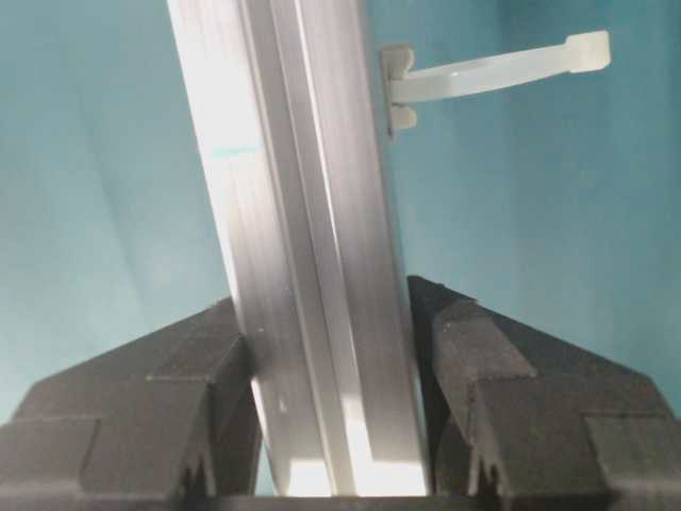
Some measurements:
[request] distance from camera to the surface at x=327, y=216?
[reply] 11.4cm
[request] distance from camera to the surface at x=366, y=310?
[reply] 11.7cm
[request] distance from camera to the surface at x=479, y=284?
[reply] 41.2cm
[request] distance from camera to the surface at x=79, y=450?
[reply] 7.9cm
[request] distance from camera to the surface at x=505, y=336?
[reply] 10.9cm
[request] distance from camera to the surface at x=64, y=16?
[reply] 37.9cm
